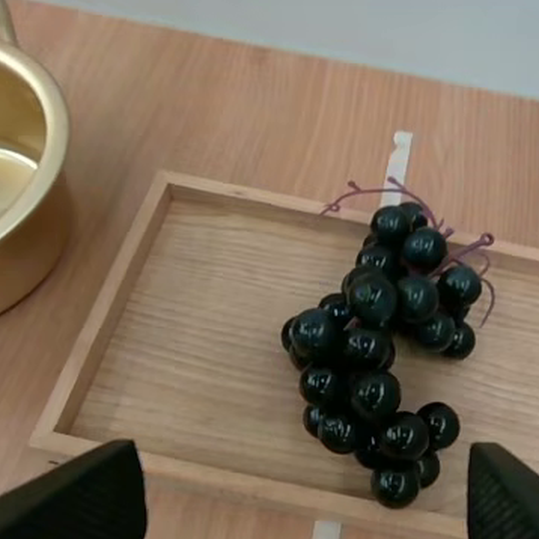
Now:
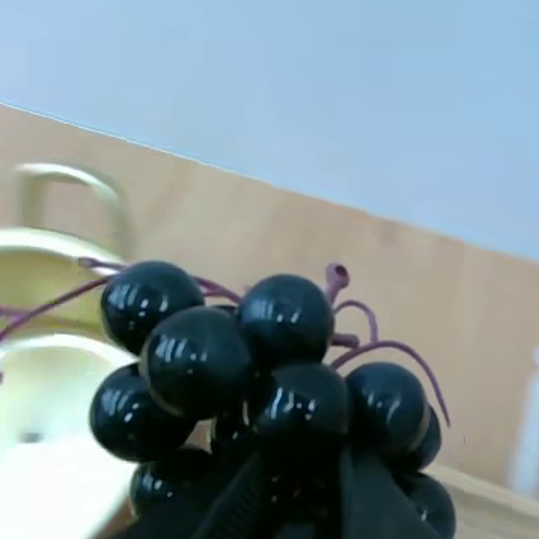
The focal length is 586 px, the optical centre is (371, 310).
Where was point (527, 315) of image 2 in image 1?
[384, 109]
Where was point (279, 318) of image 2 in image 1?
moved
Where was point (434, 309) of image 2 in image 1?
[305, 110]
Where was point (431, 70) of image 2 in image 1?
out of view
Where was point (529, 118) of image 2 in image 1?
out of view
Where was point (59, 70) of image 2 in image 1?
out of view
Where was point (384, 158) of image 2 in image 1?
out of view
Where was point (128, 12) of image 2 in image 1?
out of view
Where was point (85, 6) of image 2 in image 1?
out of view
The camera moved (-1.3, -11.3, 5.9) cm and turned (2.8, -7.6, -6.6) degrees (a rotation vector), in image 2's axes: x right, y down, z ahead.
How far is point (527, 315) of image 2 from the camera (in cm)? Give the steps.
Match in image 1: (384, 109)
Lens distortion: small
With the camera's turn undone = (384, 109) rotated by (-2.8, 7.6, 6.6) degrees = (483, 145)
Disparity in y = 145 - 315 = -170 px
Pixels from centre = 145 - 310 = -165 px
Depth = (focal length * move down - pixels from centre * move ahead) / disparity = (586 * (-11.3) - (-165) * 5.9) / (-170) = (-6621.8 - (-973.5)) / (-170) = -5648.3 / (-170) = 33.2 cm
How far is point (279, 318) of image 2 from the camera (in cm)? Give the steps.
Match in image 1: it moved, so can't triangulate
Depth ~ 11.6 cm
